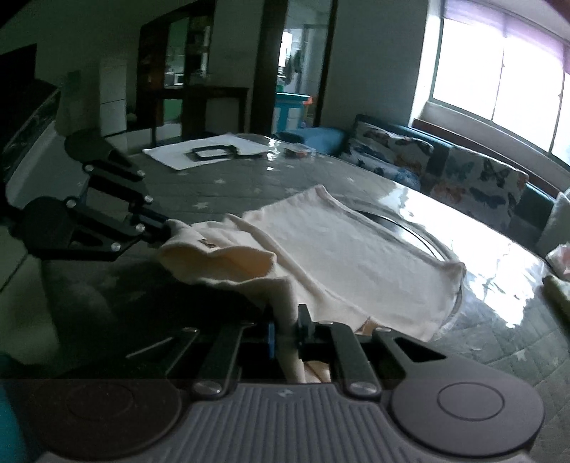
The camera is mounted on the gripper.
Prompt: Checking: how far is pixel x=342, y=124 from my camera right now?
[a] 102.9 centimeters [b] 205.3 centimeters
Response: [b]

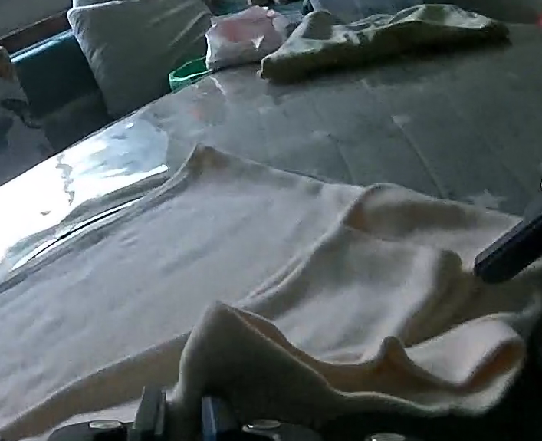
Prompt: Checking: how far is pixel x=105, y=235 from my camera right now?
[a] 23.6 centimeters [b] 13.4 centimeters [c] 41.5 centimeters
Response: [c]

